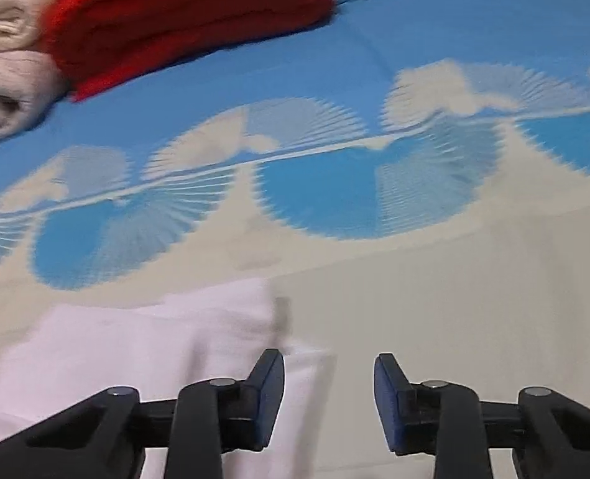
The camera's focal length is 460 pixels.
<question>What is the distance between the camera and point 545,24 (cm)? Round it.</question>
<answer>65 cm.</answer>
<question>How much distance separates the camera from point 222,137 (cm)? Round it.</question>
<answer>59 cm.</answer>
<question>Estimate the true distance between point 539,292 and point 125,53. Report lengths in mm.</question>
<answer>868 mm.</answer>
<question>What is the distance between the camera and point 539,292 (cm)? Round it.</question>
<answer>30 cm.</answer>
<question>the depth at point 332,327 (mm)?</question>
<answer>324 mm.</answer>
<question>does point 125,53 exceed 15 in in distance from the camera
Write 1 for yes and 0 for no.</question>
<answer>1</answer>
